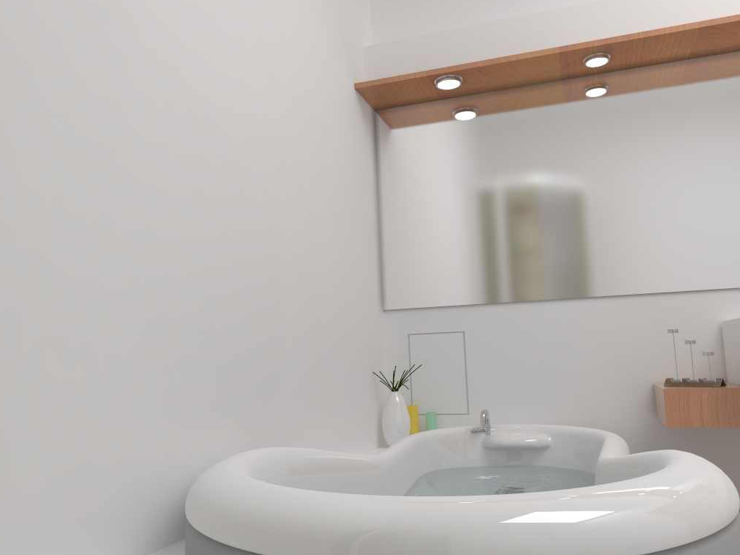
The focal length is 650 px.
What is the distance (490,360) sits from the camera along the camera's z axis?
8.59ft

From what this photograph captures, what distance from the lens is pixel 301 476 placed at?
5.00 feet

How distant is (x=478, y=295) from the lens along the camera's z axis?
2.65 metres

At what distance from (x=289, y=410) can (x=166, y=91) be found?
924 mm

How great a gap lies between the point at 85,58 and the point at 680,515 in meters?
1.21

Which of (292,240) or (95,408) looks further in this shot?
(292,240)

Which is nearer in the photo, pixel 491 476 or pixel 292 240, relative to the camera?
pixel 292 240

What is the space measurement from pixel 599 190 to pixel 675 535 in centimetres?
188

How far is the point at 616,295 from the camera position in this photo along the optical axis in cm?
248

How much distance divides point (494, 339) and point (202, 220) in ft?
4.86

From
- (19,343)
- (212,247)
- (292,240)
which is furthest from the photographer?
(292,240)

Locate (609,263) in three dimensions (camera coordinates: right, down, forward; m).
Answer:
(0.92, -0.05, 2.50)

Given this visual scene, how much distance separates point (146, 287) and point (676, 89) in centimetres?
215

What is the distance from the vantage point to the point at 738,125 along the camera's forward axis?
2408mm

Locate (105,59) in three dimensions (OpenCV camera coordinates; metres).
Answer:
(-0.50, -0.41, 1.22)

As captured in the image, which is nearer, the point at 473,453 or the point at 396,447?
the point at 396,447

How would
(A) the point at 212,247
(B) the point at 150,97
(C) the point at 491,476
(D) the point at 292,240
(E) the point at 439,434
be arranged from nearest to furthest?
1. (B) the point at 150,97
2. (A) the point at 212,247
3. (D) the point at 292,240
4. (C) the point at 491,476
5. (E) the point at 439,434

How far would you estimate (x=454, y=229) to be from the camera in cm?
271

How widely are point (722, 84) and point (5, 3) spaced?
93.9 inches

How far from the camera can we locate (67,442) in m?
1.06

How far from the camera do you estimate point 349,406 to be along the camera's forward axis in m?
2.31

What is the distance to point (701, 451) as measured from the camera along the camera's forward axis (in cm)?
235

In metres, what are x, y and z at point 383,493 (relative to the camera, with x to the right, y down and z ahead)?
(0.04, 0.59, 1.77)
